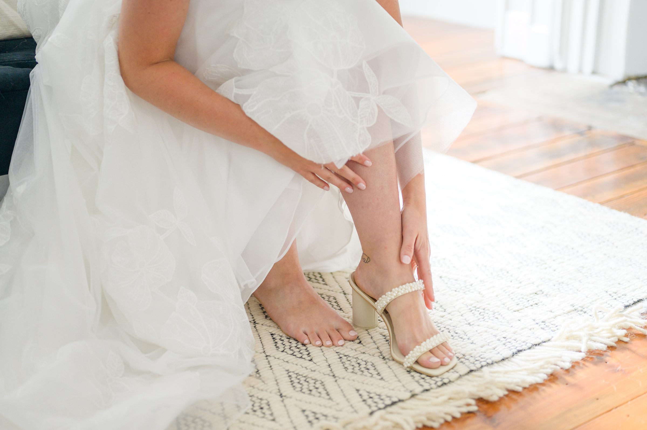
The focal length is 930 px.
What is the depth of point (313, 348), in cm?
142.5
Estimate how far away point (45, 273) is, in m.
1.36
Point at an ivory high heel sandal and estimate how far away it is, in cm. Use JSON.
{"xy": [370, 321], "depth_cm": 146.6}
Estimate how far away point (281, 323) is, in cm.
148.2
